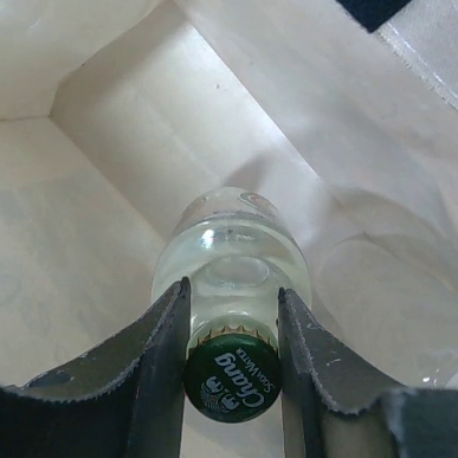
The depth of the green cap is 0.121 meters.
Between the bag and the Chang-capped bottle @ (231, 244), the nearer to the camera turns out to be the Chang-capped bottle.
The real width of the green cap is roughly 0.026 meters.
